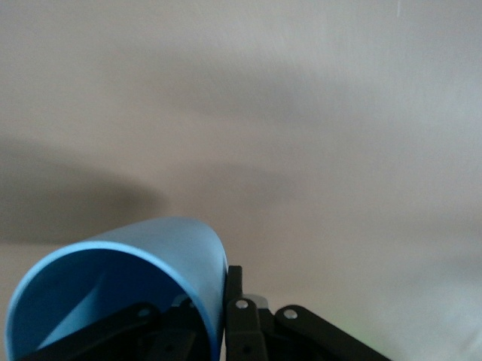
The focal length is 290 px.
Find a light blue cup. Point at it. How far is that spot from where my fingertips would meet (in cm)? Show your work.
Where the fingertips would meet: at (225, 293), depth: about 16.4 cm
Light blue cup: at (153, 261), depth: about 10.4 cm
Forward = object depth - fingertip depth = 10.4 - 16.4 = -6.0 cm
Right of the fingertips: about -2.2 cm
Down from the fingertips: about -3.4 cm
Straight-line distance = sqrt(forward^2 + right^2 + down^2) = sqrt((-6.0)^2 + (-2.2)^2 + (-3.4)^2) = 7.2 cm
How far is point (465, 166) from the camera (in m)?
0.37
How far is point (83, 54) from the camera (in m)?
0.18
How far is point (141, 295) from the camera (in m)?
0.18
